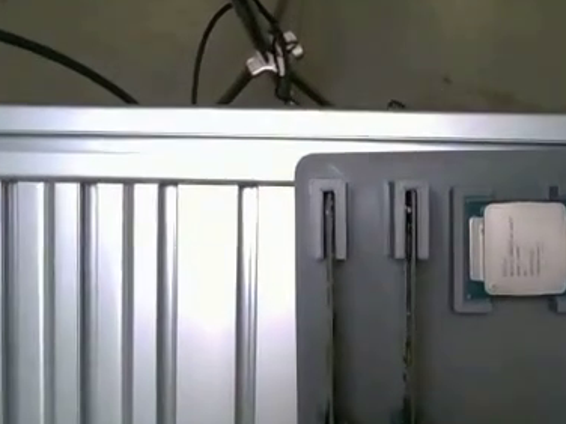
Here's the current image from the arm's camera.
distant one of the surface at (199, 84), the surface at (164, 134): surface at (199, 84)
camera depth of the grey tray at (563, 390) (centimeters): 26.9
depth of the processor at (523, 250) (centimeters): 26.0
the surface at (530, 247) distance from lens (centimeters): 25.9
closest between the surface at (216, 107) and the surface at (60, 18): surface at (216, 107)
